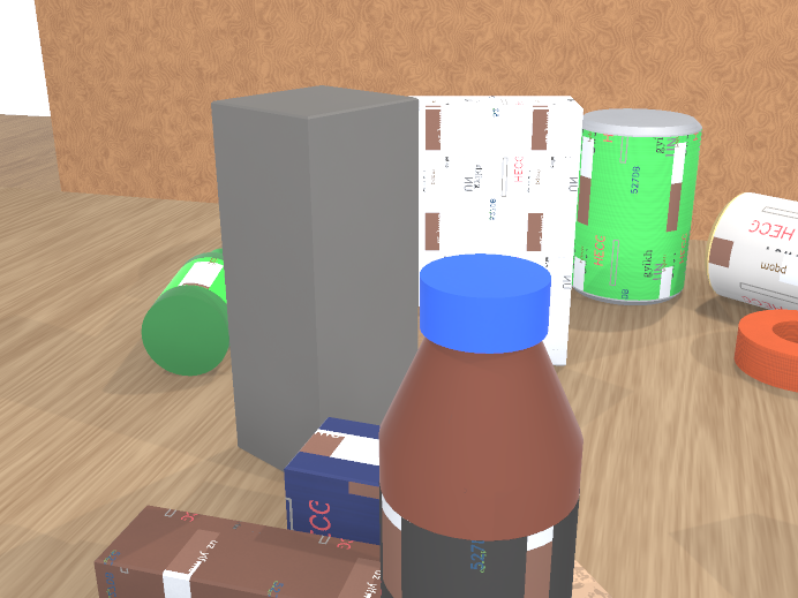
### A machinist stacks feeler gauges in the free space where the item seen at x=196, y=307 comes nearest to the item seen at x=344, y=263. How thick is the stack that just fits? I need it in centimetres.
5.9 cm

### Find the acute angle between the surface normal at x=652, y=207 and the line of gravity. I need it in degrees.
90°

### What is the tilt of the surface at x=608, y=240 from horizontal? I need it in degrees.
90°

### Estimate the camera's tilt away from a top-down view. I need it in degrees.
69°

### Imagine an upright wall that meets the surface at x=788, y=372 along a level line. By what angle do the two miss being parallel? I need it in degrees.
0°

